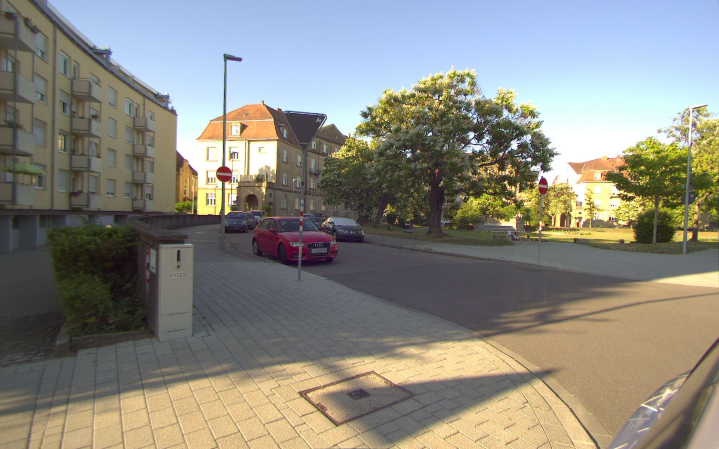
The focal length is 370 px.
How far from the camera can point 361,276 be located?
9092mm

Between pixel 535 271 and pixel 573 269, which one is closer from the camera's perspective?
pixel 535 271

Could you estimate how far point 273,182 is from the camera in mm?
63309

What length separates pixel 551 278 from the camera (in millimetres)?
9201

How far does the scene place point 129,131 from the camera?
38.6 meters

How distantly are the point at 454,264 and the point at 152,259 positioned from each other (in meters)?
8.44

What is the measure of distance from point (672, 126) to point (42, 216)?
151ft

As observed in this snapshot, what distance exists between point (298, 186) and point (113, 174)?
126ft

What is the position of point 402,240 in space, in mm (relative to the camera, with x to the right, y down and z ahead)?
(2741, 1088, 21150)

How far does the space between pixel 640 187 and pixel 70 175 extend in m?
38.2

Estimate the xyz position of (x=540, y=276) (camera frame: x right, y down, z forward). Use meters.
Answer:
(4.70, 1.37, 9.40)

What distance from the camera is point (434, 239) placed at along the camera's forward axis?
2117 cm

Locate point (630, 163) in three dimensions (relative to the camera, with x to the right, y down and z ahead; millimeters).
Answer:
(15936, -3154, 21515)

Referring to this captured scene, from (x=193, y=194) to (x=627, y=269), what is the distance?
80556 mm

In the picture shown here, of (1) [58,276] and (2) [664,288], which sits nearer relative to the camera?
(1) [58,276]

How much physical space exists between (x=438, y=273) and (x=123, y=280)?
6.88m

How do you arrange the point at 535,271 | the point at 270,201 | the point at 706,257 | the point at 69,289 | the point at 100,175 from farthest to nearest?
the point at 270,201, the point at 100,175, the point at 706,257, the point at 535,271, the point at 69,289

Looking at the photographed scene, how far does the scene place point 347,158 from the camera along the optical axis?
42818mm

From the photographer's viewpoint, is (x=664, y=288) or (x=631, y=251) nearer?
(x=664, y=288)

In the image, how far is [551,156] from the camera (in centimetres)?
1991

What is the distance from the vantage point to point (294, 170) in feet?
230

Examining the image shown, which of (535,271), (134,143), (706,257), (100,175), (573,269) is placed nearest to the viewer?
(535,271)

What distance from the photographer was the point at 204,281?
22.6ft
